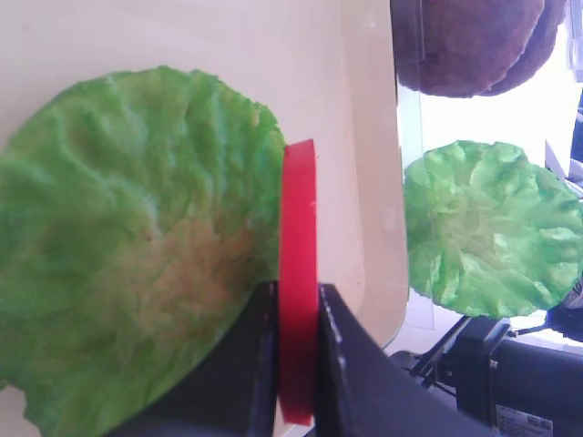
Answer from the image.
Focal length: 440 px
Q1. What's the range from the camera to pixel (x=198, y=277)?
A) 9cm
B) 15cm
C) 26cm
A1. B) 15cm

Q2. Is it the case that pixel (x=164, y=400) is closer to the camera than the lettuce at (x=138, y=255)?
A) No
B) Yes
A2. B) Yes

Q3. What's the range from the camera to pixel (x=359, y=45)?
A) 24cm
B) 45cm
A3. A) 24cm

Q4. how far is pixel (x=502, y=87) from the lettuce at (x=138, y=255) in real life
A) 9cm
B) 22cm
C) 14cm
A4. B) 22cm

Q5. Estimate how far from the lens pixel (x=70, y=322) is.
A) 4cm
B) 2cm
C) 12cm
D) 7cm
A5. C) 12cm

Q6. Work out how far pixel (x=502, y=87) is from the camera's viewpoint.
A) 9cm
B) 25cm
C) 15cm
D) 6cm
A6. B) 25cm

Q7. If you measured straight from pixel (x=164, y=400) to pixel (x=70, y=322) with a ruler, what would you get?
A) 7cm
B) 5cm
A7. A) 7cm

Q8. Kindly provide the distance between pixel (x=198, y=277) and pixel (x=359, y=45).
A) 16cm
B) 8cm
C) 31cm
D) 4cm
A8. A) 16cm

